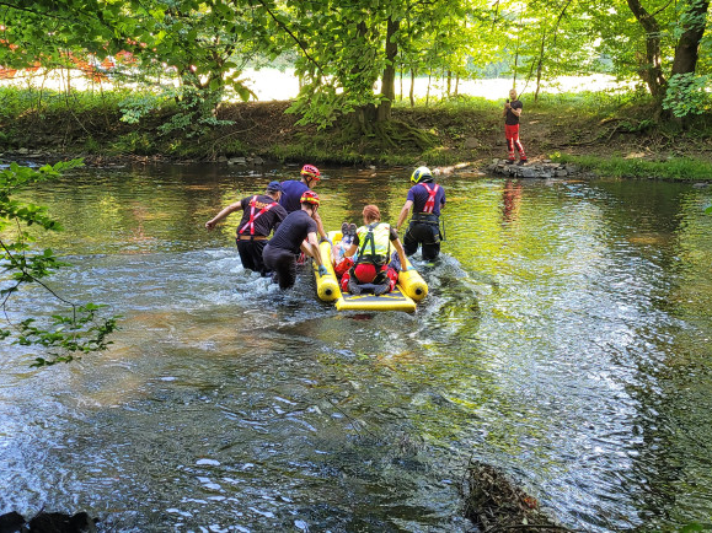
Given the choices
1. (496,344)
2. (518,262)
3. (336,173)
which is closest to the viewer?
(496,344)

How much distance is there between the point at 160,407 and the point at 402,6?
13.3 feet

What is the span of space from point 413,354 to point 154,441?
303cm

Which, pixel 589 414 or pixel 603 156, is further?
pixel 603 156

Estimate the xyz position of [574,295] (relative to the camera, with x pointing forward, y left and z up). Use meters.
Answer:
(9.27, -3.15, -0.42)

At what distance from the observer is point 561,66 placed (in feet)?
80.9

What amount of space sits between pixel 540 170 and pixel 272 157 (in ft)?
32.8

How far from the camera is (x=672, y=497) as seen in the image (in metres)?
4.58

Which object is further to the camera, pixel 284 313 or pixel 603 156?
pixel 603 156

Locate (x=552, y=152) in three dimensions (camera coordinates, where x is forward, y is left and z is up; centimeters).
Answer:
(2305, -704, 407)

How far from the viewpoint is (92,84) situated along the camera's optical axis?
28255mm

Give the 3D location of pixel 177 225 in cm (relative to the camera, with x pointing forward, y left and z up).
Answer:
(1374, 377, 87)

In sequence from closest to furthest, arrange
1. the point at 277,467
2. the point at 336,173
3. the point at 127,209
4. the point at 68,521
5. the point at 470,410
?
the point at 68,521, the point at 277,467, the point at 470,410, the point at 127,209, the point at 336,173

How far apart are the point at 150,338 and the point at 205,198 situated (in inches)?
393

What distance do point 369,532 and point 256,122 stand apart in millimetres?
24472

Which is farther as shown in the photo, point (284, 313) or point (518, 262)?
point (518, 262)

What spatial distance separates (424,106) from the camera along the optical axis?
2770 cm

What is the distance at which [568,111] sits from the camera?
1055 inches

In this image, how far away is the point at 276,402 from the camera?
6.04 metres

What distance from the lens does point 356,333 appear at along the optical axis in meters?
7.92

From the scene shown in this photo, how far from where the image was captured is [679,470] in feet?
16.1

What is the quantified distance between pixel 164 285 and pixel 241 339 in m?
2.53

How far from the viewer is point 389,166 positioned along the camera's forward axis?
23.3 metres
